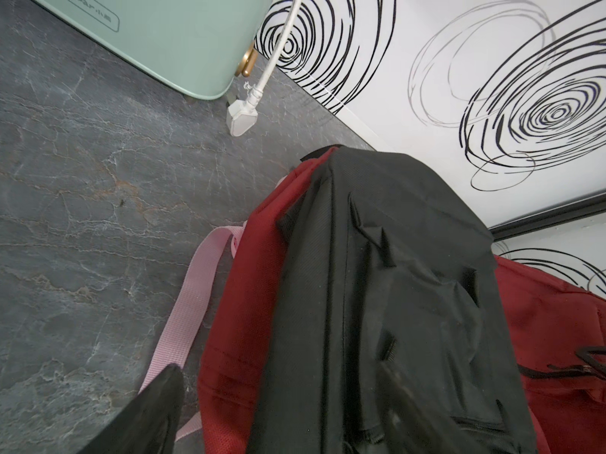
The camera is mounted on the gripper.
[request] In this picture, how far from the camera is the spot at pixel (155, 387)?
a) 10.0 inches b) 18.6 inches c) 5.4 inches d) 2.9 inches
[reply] d
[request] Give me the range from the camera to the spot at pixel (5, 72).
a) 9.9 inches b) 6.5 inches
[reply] b
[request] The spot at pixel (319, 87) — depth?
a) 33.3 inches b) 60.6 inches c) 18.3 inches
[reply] c
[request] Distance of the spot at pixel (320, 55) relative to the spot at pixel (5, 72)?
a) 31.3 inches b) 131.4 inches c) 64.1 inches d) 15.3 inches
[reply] d
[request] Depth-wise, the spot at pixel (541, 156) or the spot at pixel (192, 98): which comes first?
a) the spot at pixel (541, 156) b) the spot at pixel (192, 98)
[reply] b
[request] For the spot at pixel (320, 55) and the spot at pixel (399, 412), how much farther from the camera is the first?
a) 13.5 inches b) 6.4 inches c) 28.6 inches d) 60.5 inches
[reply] a
